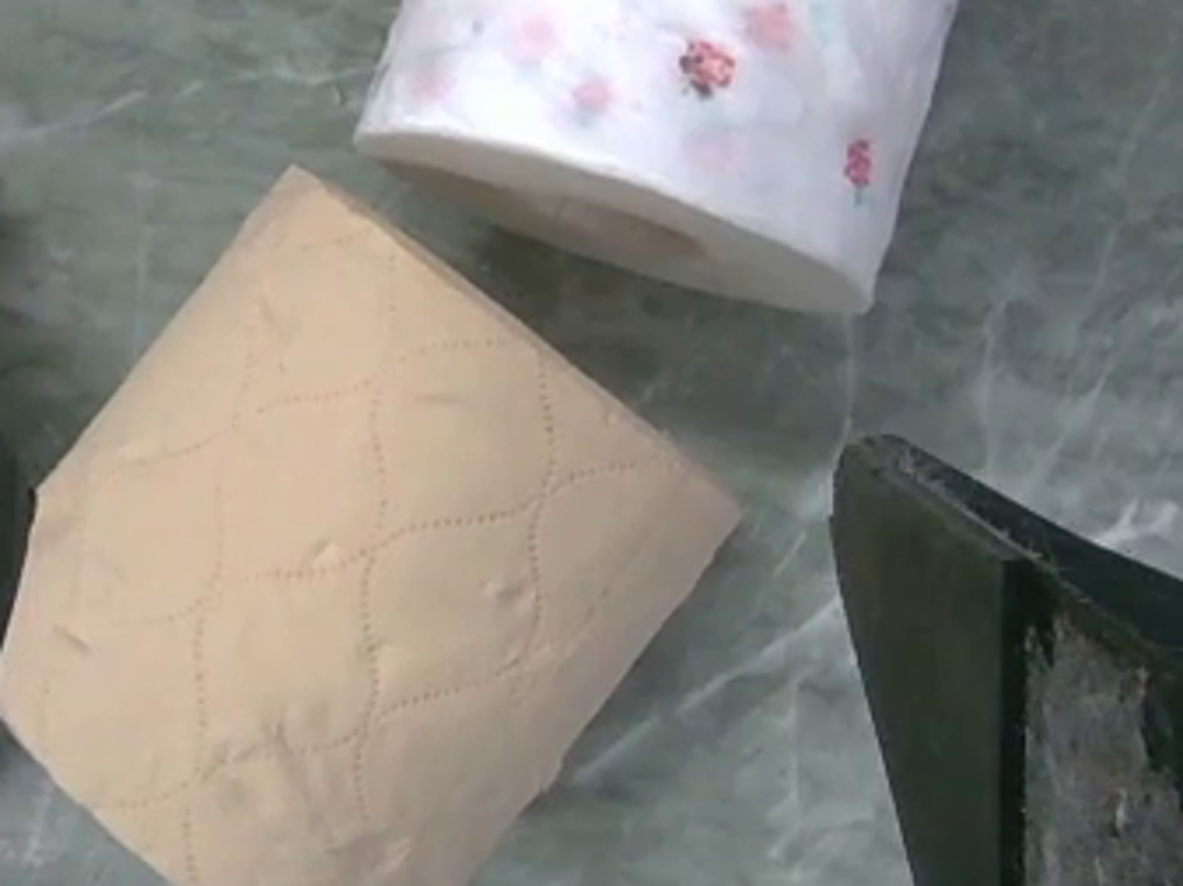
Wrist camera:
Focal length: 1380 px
(1) At what distance from the camera does the tan roll near (358, 548) appear?
A) 0.03 metres B) 0.22 metres C) 0.06 metres D) 0.12 metres
Solution: B) 0.22 metres
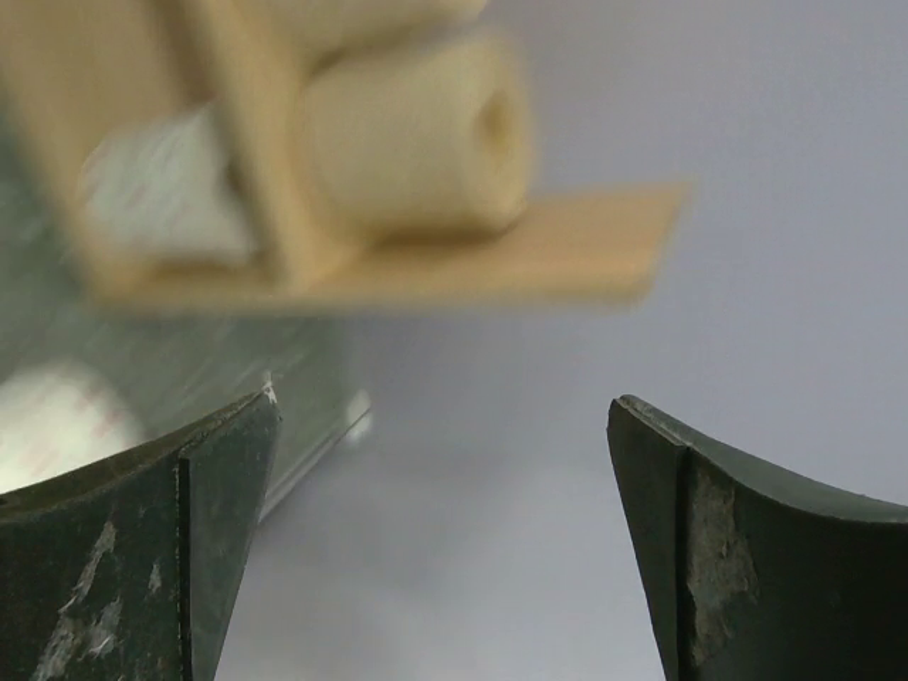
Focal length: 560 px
(2) At what distance from the camera does the tan roll near (417, 141) appear?
A) 0.31 metres B) 0.63 metres
Solution: A) 0.31 metres
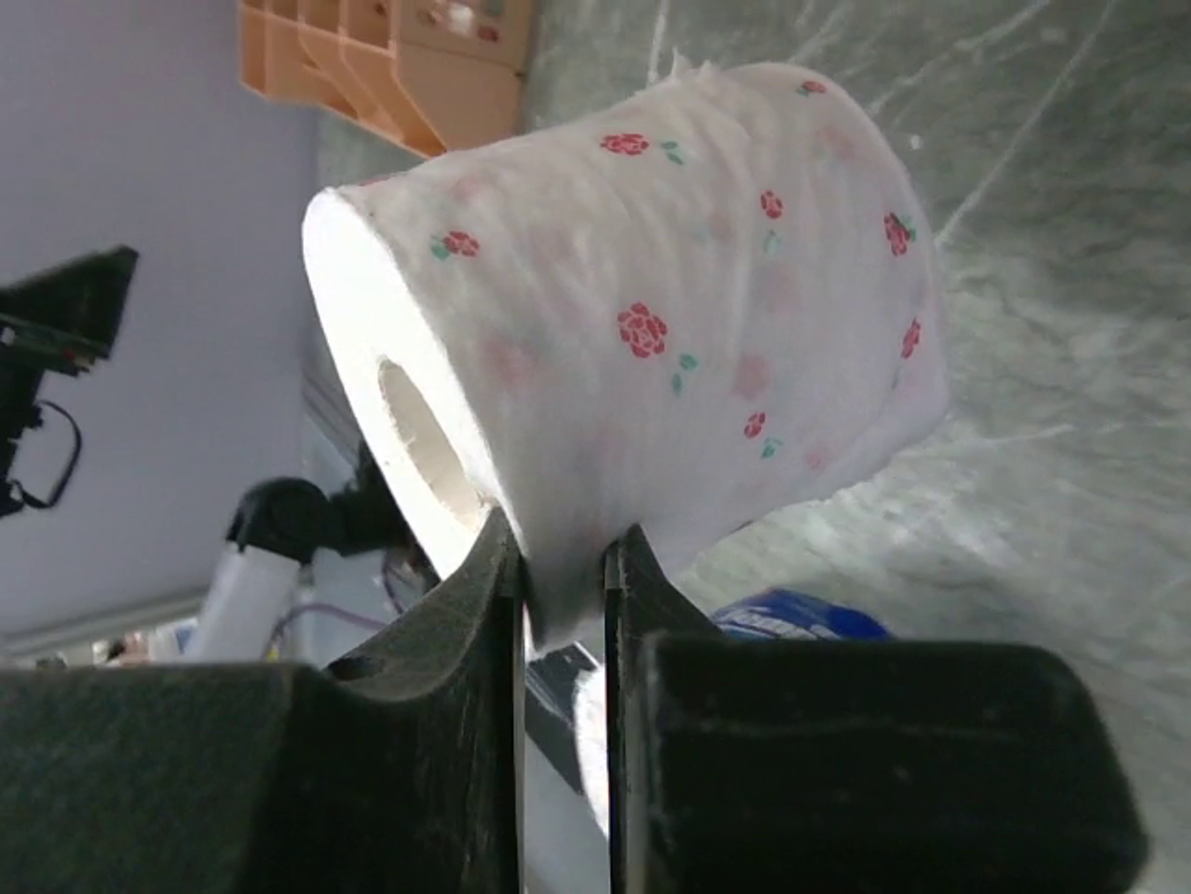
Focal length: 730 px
(3) At what distance from the camera does the roll near (655, 311) appear?
A) 0.13 metres B) 0.08 metres C) 0.04 metres D) 0.03 metres
Solution: A) 0.13 metres
